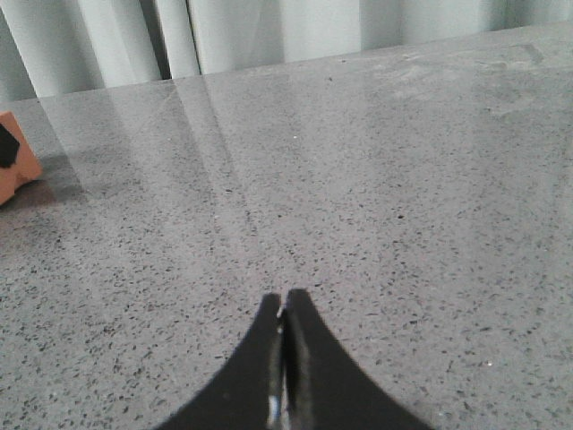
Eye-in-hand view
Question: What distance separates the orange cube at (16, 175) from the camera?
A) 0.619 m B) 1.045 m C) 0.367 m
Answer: C

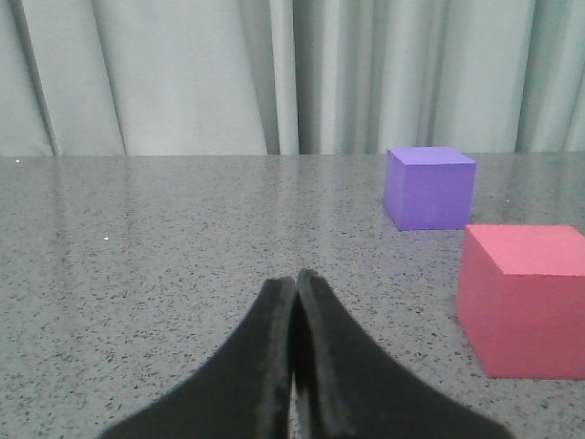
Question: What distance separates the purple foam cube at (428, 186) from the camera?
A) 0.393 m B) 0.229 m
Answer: A

